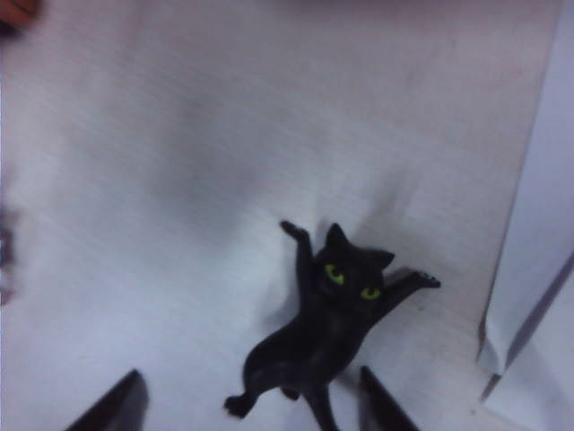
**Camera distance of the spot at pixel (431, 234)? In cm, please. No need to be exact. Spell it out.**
Eleven centimetres.

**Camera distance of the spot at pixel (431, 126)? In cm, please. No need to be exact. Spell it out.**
Eleven centimetres.

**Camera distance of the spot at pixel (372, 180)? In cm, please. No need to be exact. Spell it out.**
Eleven centimetres.

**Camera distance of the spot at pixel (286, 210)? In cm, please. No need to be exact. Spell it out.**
Twelve centimetres.

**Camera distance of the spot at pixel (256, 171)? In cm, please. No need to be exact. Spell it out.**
Twelve centimetres.

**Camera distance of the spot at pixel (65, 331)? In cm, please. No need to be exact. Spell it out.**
Sixteen centimetres.

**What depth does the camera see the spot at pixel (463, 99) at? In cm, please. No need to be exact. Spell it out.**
Ten centimetres.

